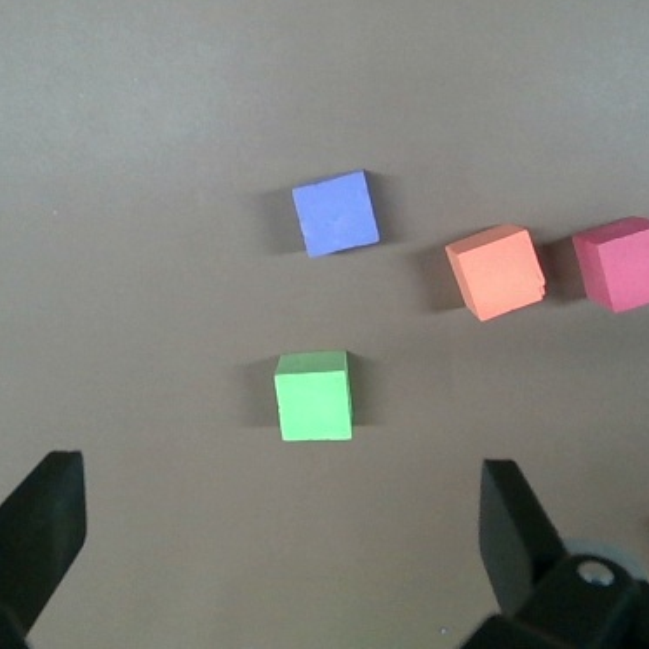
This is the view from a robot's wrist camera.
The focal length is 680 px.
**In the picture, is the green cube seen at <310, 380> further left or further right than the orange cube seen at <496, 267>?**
left

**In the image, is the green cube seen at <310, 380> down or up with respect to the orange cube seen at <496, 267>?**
down

